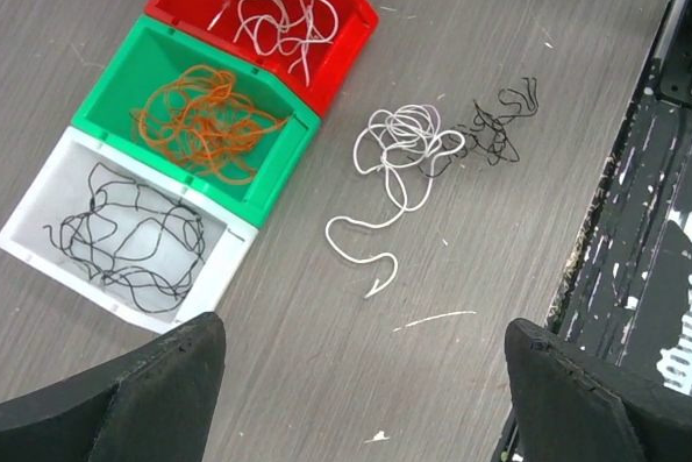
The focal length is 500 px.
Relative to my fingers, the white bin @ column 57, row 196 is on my left.
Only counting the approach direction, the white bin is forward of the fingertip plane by 24.8 centimeters.
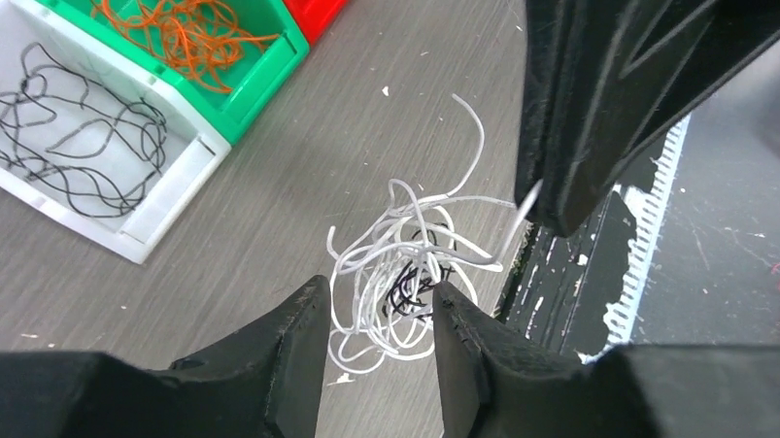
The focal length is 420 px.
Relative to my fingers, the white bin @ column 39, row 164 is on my left.
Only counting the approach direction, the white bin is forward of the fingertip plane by 18.5 centimeters.
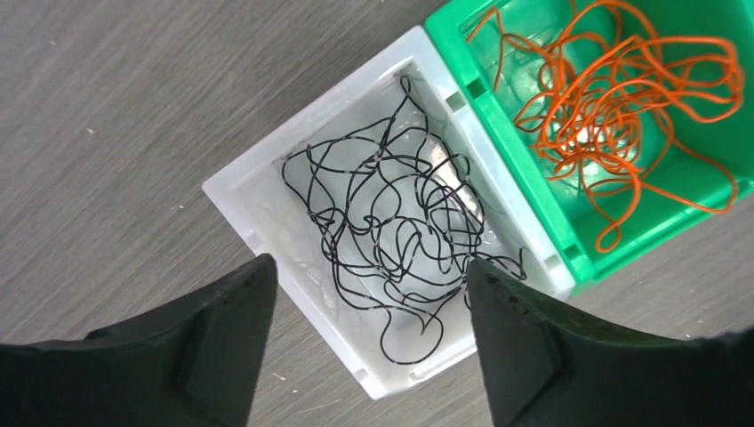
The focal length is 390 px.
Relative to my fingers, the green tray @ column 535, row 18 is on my right.
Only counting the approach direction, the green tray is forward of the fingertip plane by 14.8 centimeters.
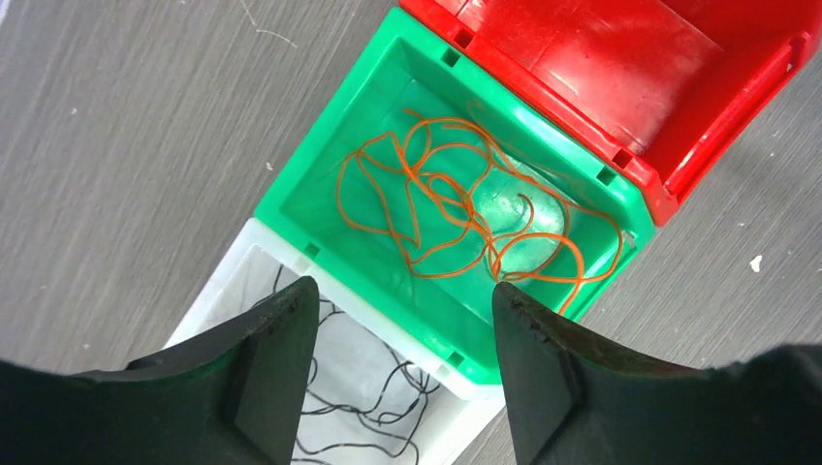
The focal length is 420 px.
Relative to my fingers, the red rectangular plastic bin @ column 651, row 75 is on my right.
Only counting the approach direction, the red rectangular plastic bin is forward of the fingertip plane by 15.3 centimeters.
